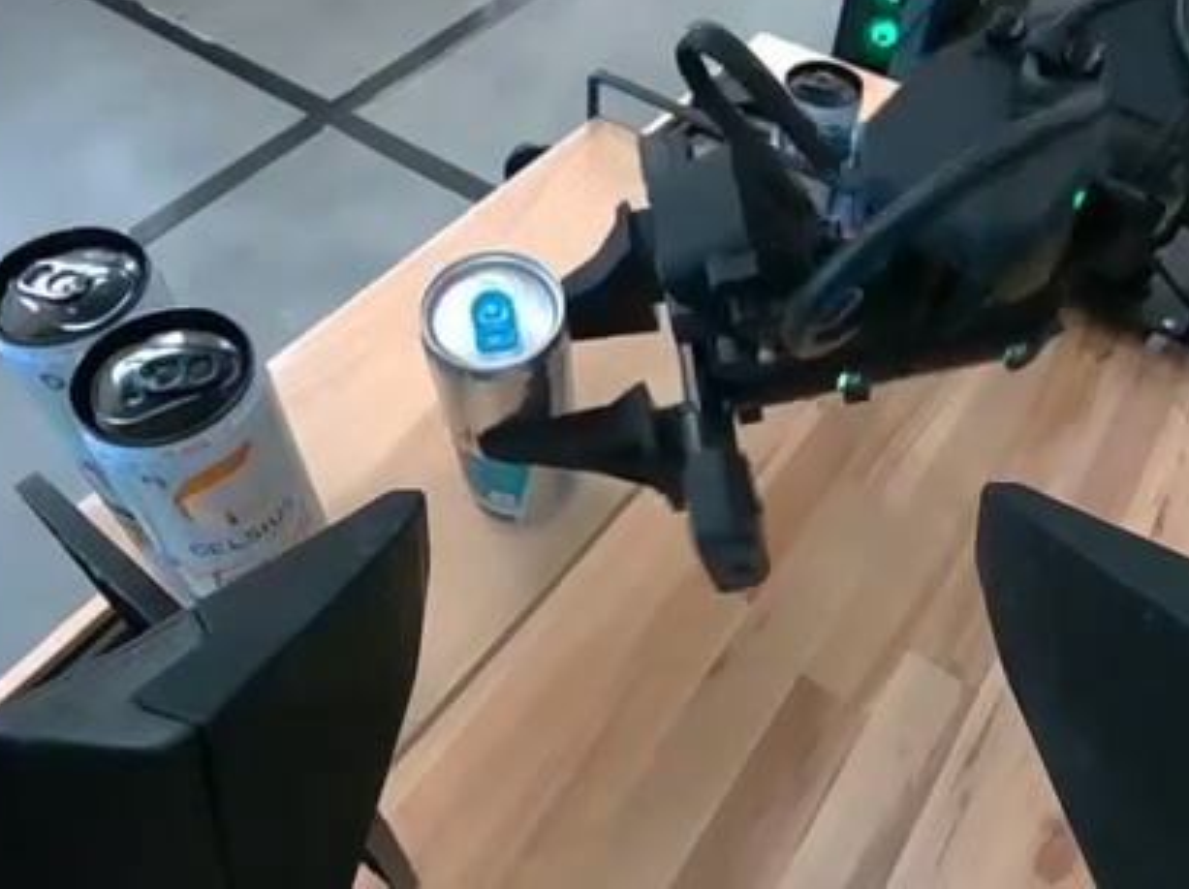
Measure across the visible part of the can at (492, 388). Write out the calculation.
Physical size ~ 4.9 cm
Edge pixels: (439, 393), (572, 381)
Size in pixels = sqrt((572 - 439)**2 + (393 - 381)**2) = 134 px
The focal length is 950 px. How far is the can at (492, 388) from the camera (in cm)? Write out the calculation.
Depth = focal length * physical size / size in pixels = 950 * 4.9 / 134 = 34.7 cm
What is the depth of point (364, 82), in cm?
237.3
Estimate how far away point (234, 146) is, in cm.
219.9
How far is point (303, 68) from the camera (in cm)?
240.3
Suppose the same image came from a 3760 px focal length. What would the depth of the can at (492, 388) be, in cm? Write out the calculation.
Depth = focal length * physical size / size in pixels = 3760 * 4.9 / 134 = 137.5 cm
